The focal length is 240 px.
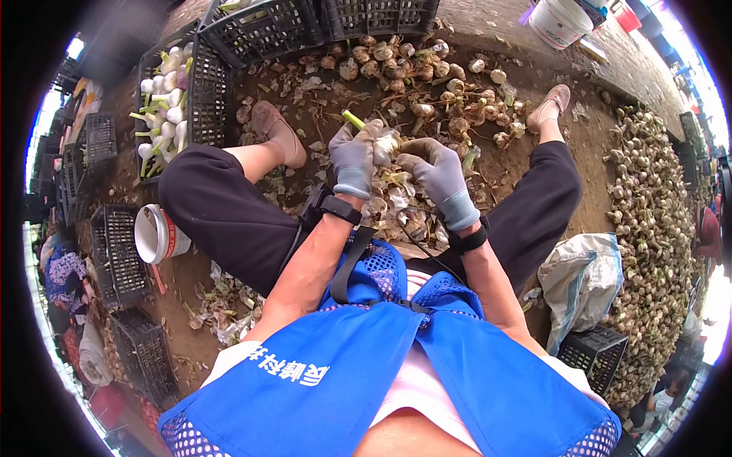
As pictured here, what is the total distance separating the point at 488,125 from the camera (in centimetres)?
61.9

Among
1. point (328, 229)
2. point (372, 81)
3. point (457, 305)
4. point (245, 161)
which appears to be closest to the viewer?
point (457, 305)

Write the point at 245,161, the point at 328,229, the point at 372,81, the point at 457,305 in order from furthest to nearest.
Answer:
the point at 372,81, the point at 245,161, the point at 328,229, the point at 457,305

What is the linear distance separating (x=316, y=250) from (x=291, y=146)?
1.232 ft

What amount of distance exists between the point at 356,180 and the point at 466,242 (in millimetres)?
177

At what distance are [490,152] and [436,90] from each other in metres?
0.25

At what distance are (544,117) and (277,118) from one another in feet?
2.57

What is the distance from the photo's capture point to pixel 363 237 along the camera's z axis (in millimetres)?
383

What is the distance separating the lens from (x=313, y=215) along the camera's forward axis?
0.34 metres

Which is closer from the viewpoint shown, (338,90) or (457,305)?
(457,305)

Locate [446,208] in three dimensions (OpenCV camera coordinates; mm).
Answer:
(87, -23, 308)

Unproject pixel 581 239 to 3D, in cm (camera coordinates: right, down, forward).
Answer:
(71.7, 5.3, 62.4)

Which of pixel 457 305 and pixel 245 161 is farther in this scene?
pixel 245 161

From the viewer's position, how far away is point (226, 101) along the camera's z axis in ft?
1.80

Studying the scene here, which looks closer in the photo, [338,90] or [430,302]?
[430,302]

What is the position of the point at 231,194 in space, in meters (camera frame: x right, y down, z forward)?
(-0.210, -0.042, 0.279)

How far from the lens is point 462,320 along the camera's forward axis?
0.21m

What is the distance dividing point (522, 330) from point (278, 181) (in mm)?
707

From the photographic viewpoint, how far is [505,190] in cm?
65.7

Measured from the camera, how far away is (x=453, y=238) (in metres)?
0.33

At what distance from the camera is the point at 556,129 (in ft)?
1.64

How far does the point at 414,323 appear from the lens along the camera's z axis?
6.50 inches

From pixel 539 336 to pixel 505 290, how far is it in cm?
65.6
